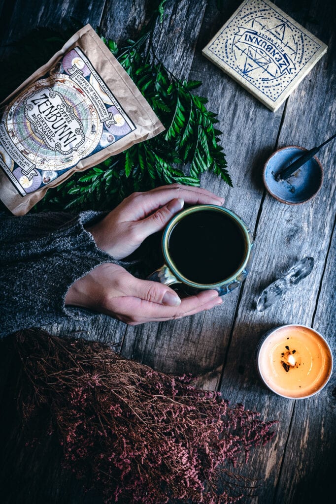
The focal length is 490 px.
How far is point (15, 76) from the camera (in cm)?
57.7
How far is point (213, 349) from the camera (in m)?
0.608
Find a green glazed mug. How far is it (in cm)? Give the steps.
Position in the image: (205, 250)
Endpoints: (148, 277), (251, 234)
Size in pixels = √((251 - 148)² + (277 - 234)²) = 112 px
Physical size ≈ 11.3 cm
Distance = focal length × physical size / size in pixels = 490 × 11.3 / 112 = 49.4 cm
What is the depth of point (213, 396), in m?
0.588
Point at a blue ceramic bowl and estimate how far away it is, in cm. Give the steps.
Position in the image: (296, 180)
Endpoints: (265, 163), (318, 189)
Size in pixels = √((318 - 265)² + (189 - 163)²) = 59 px
Physical size ≈ 7.2 cm
Distance = focal length × physical size / size in pixels = 490 × 7.2 / 59 = 59.8 cm
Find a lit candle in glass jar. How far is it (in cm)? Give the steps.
Position in the image: (294, 361)
Endpoints: (259, 344), (328, 378)
Size in pixels = √((328 - 259)² + (378 - 344)²) = 77 px
Physical size ≈ 8.9 cm
Distance = focal length × physical size / size in pixels = 490 × 8.9 / 77 = 56.6 cm
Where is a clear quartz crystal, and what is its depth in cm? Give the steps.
Position in the image: (285, 283)
Endpoints: (256, 308), (313, 258)
Size in pixels = √((313 - 256)² + (308 - 258)²) = 76 px
Physical size ≈ 9.1 cm
Distance = focal length × physical size / size in pixels = 490 × 9.1 / 76 = 58.7 cm
